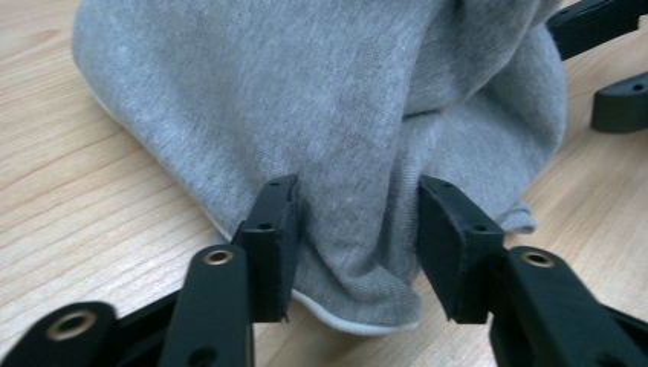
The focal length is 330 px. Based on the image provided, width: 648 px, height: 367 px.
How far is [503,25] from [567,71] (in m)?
0.18

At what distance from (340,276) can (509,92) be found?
0.334 feet

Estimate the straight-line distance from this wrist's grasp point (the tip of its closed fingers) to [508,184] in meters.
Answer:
0.05

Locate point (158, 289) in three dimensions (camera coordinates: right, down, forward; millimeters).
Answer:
(-56, 37, 113)

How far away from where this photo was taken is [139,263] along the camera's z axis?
0.12 m

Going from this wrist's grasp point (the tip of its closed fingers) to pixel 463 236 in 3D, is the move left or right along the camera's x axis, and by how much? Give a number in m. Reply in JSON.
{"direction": "right", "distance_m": 0.019}

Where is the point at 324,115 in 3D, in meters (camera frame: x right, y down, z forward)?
(0.001, -0.018, 0.090)

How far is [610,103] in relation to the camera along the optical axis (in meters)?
0.13

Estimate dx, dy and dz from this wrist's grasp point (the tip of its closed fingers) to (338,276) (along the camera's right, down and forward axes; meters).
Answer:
(-0.006, 0.019, -0.022)

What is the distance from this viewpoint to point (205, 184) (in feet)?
0.35

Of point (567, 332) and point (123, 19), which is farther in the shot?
point (123, 19)

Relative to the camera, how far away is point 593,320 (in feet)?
0.17

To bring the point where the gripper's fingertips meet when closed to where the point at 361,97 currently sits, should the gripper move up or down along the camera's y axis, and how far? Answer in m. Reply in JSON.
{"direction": "up", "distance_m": 0.029}

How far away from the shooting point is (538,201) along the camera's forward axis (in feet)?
0.50

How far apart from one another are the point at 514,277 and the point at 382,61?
5.6 cm

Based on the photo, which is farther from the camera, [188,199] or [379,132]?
[188,199]

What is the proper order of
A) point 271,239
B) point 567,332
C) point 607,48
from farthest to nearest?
point 607,48, point 271,239, point 567,332

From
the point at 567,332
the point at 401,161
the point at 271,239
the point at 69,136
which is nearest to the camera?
the point at 567,332

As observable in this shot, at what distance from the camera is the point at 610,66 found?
226mm

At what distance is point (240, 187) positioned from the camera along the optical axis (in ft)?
0.34

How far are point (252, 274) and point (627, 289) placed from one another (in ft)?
0.49

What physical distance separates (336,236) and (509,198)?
0.07 m

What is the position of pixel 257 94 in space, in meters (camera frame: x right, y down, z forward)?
(-0.022, -0.030, 0.111)

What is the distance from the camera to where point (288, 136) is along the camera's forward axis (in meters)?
0.09

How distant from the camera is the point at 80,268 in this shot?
115 millimetres

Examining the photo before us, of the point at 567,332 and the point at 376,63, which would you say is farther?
the point at 376,63

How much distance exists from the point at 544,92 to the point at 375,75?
0.08m
